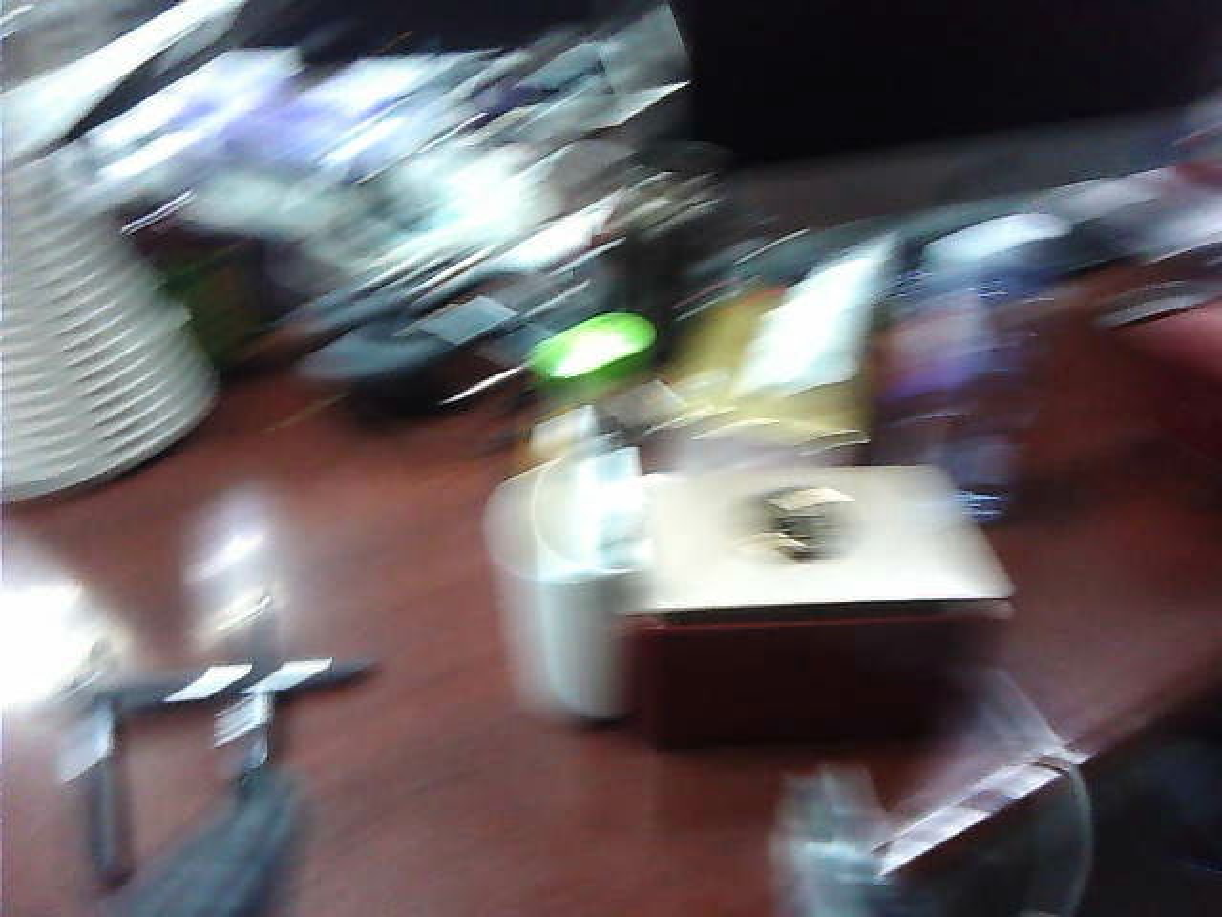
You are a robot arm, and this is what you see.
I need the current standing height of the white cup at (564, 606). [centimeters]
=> 10.0 cm
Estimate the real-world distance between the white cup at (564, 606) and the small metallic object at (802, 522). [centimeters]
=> 11.2 cm
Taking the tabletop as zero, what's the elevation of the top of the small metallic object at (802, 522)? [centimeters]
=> 9.5 cm
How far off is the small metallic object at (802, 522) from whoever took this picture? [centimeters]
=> 38.7 cm
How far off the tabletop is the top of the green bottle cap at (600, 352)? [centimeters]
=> 7.8 cm
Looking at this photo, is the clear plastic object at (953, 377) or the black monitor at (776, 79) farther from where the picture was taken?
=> the black monitor
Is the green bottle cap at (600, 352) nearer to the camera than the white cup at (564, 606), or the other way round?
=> the white cup
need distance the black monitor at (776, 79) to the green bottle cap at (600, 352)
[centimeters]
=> 27.5 cm
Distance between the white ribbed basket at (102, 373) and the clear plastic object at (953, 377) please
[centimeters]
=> 51.4 cm
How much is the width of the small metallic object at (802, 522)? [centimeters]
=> 3.4 cm
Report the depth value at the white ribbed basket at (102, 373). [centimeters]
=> 54.8 cm
